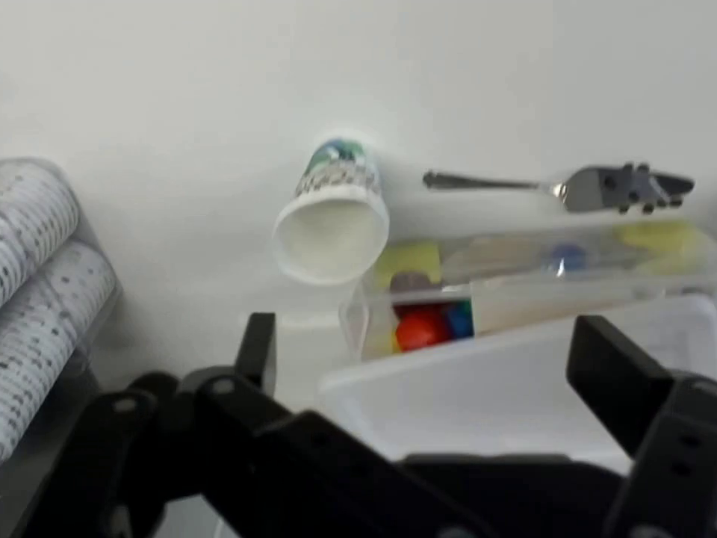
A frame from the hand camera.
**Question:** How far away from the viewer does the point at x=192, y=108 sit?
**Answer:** It's roughly 18.9 inches from the lens.

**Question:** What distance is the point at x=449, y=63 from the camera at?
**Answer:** Depth: 17.2 inches.

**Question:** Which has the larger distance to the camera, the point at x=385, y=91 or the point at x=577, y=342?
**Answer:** That would be the point at x=385, y=91.

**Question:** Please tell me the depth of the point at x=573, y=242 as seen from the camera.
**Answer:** Estimated at 19.9 inches.

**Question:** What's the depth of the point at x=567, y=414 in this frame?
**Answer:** Looks like 21.2 inches.

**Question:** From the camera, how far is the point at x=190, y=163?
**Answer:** Close to 20.2 inches.

